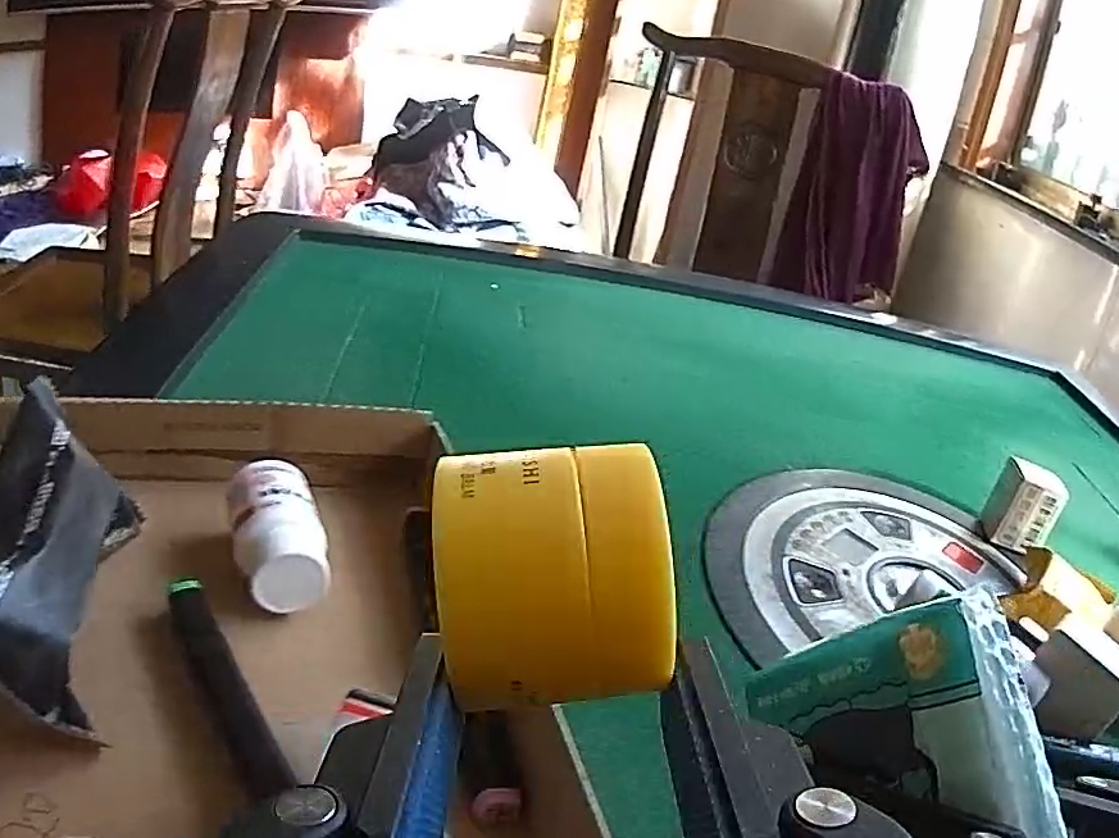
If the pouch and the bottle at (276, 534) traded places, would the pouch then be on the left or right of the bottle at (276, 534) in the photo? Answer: right
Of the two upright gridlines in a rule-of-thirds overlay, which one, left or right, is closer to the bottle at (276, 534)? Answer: left
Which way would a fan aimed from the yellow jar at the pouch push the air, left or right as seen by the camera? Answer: left
